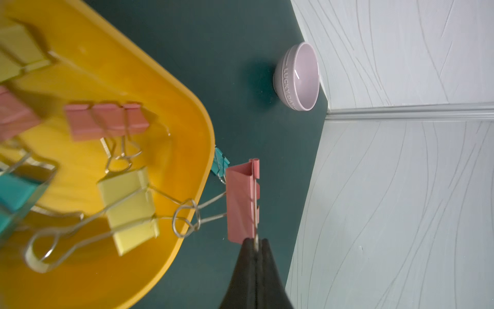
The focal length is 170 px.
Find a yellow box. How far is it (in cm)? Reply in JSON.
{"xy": [186, 161], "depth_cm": 19.3}
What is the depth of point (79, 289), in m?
0.126
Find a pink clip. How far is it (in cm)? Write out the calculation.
Position in the image: (241, 203)
Endpoints: (226, 201), (257, 200)
Apparent size = √((257 − 226)² + (201 − 200)²) = 31 px
Physical size ≈ 1.8 cm
Distance from the camera = focal length × physical size / apparent size = 170 × 1.8 / 31 = 9.9 cm
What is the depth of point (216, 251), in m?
0.275
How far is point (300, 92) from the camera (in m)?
0.391
